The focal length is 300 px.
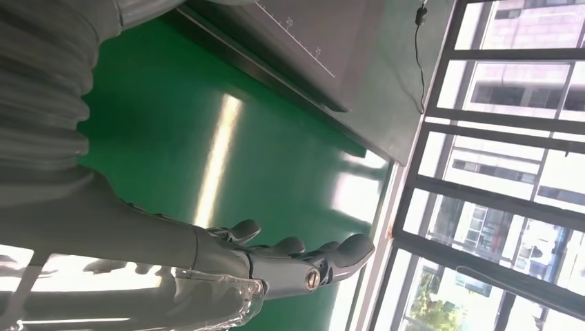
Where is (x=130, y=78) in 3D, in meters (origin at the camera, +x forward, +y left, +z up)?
(0.222, 0.121, 0.068)

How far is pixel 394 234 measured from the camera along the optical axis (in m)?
2.308

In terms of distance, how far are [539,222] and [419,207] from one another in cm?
73.2

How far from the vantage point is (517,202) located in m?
1.982

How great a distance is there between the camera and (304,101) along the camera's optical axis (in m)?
0.332

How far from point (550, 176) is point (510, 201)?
11.09 inches

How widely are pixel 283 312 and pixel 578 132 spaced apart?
2404 mm

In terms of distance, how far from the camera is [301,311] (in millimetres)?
499

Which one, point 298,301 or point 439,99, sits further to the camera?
point 439,99

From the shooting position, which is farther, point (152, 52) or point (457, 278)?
point (457, 278)

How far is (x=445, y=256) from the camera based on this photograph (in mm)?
2105

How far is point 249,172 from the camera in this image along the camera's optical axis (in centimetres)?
33.8

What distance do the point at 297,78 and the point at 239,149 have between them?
9.9 centimetres

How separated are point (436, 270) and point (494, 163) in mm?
873

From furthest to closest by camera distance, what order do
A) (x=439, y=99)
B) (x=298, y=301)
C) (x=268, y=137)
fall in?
(x=439, y=99)
(x=298, y=301)
(x=268, y=137)

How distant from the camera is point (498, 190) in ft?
6.756

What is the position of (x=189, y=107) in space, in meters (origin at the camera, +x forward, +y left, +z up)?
(0.263, 0.091, 0.055)

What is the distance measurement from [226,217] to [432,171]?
2.306 metres

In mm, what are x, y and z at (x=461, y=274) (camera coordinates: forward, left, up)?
(2045, -1182, -728)

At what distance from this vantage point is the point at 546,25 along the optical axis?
2.193 meters

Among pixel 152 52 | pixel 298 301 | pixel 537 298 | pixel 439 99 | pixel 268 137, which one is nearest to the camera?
pixel 152 52

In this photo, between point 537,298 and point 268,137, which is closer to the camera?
point 268,137

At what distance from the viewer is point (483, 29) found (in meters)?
2.427
